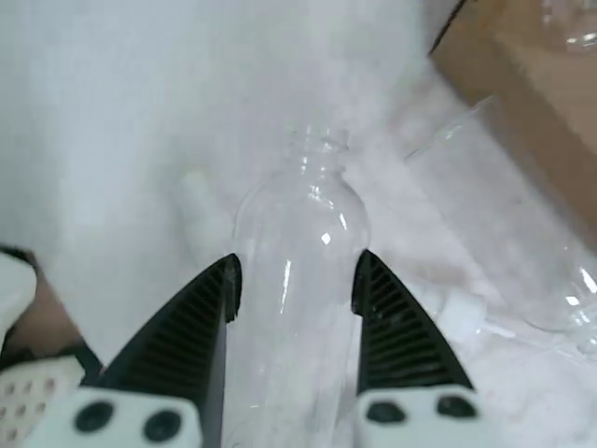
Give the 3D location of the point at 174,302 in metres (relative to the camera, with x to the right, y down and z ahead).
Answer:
(-0.034, 0.021, 0.110)

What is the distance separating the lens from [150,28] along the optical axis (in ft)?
0.678

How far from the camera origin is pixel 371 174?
20.0cm

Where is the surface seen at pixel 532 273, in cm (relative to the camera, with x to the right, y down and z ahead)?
(10.5, 2.3, 19.7)

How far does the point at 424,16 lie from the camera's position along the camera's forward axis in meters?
0.206

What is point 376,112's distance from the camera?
0.664 ft

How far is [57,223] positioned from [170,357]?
0.143 m

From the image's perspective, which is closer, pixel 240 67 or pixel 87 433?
pixel 87 433

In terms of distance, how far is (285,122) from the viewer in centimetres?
20.2

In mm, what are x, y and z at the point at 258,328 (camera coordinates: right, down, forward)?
(-22, 47, 192)

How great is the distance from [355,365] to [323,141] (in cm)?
10.6

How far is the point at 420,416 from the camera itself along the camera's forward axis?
0.244ft

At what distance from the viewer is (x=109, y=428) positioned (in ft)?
0.226

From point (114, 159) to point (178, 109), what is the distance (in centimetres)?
3.9

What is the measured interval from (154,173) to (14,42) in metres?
0.097

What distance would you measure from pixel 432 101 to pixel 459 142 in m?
0.024

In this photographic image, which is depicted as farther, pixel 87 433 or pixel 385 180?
pixel 385 180

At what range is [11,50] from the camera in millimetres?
206

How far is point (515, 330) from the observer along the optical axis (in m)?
0.194

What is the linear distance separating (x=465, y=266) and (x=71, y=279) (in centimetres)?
18.4
